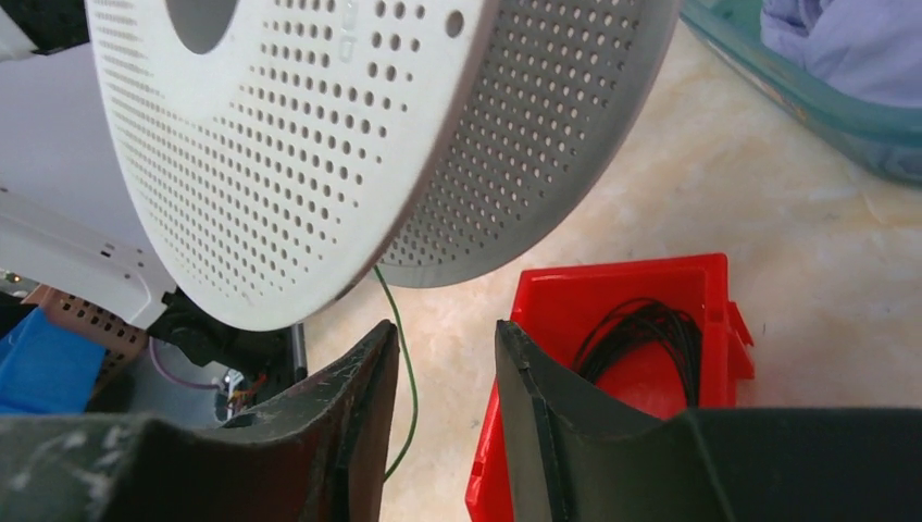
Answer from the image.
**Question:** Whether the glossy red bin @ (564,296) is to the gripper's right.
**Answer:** Yes.

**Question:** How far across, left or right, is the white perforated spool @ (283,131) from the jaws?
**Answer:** Left: 33 mm.

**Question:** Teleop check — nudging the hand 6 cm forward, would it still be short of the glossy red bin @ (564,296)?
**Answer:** Yes.

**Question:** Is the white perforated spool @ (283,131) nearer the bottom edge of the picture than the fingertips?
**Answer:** No.

